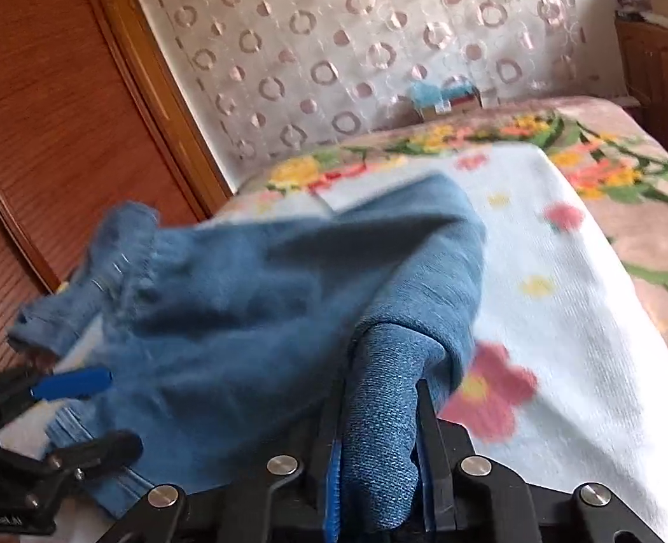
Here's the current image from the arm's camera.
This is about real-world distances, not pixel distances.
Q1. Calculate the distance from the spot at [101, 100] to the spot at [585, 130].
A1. That's roughly 64.6 inches.

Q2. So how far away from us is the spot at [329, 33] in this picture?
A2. Estimated at 74.9 inches.

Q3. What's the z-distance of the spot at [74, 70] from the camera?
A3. I'd estimate 40.9 inches.

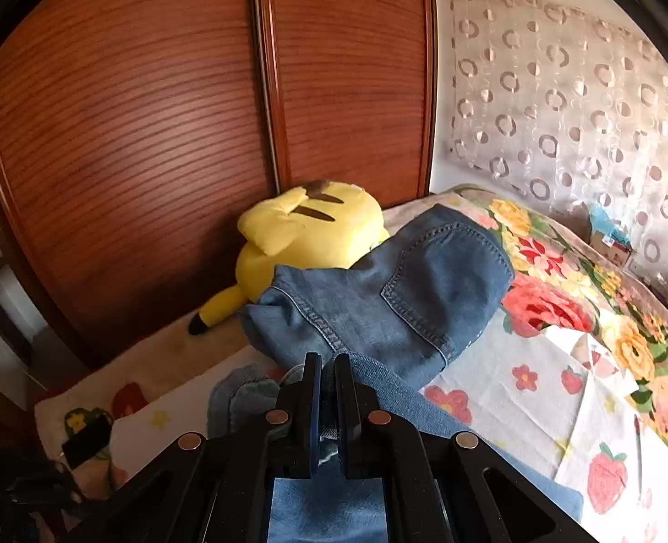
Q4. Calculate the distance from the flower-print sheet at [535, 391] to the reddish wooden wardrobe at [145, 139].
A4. That's roughly 30.5 inches.

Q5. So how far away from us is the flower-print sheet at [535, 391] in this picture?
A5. Estimated at 11.5 inches.

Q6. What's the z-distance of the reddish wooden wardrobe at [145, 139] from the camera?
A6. I'd estimate 17.4 inches.

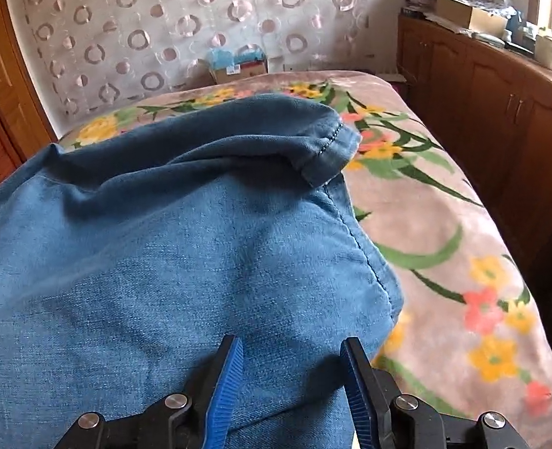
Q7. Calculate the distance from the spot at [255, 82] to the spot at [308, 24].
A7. That's roughly 30.8 inches.

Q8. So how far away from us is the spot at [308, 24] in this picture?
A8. Estimated at 62.3 inches.

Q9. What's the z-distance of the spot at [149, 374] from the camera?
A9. I'd estimate 4.2 inches.

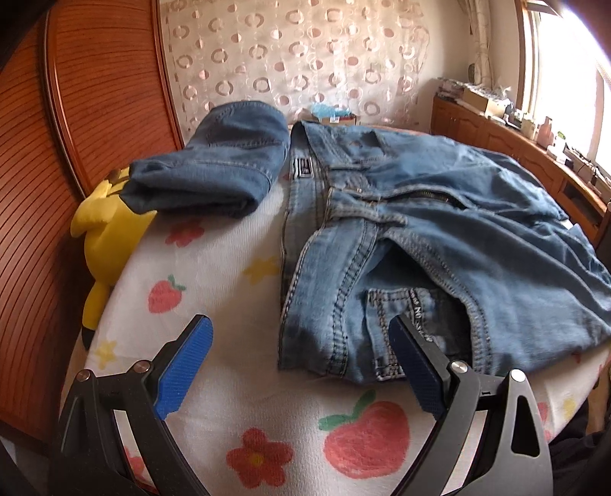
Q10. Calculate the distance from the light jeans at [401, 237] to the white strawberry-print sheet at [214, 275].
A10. That's roughly 5.6 inches.

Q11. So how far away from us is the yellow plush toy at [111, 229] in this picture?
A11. Estimated at 13.5 inches.

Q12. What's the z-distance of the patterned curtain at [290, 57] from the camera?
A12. I'd estimate 56.3 inches.

